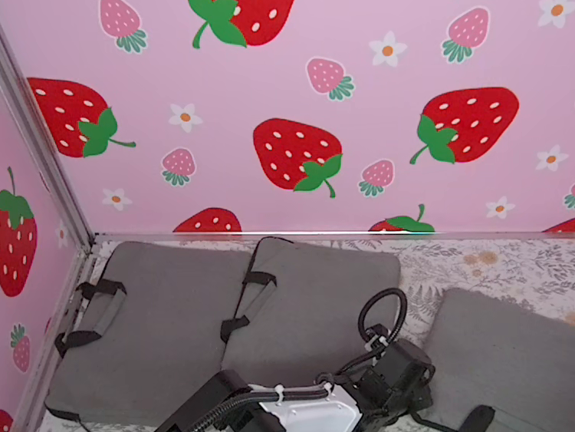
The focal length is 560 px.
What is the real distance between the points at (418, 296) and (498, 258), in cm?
21.7
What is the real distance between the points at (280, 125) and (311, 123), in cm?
6.0
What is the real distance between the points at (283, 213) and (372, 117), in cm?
29.3
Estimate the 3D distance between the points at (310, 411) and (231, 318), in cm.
46.3
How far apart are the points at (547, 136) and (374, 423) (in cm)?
70.6
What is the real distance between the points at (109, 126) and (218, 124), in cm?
20.4
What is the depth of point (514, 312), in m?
1.08
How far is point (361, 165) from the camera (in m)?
1.15
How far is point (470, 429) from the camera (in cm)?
91.2
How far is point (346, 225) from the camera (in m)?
1.27
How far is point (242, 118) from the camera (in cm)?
106.0
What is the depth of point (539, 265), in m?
1.19
